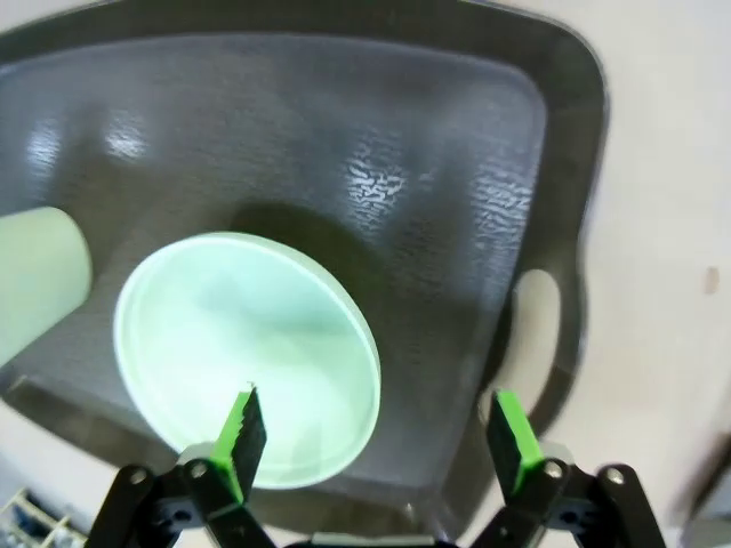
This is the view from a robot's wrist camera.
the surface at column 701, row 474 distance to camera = 8.3in
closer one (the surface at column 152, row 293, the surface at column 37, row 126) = the surface at column 152, row 293
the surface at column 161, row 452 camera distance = 9.6in
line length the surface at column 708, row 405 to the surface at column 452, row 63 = 9.9in
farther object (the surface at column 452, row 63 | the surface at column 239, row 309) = the surface at column 239, row 309
